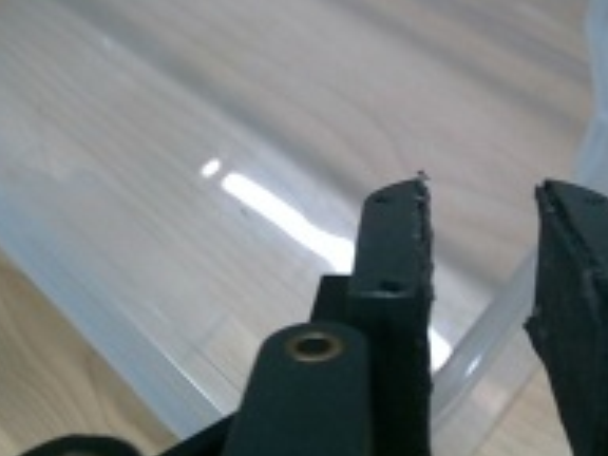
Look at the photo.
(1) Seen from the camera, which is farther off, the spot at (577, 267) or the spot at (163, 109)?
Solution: spot at (163, 109)
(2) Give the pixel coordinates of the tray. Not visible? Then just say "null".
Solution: (498, 327)
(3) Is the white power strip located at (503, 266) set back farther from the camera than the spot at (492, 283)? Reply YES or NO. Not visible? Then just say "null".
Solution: null
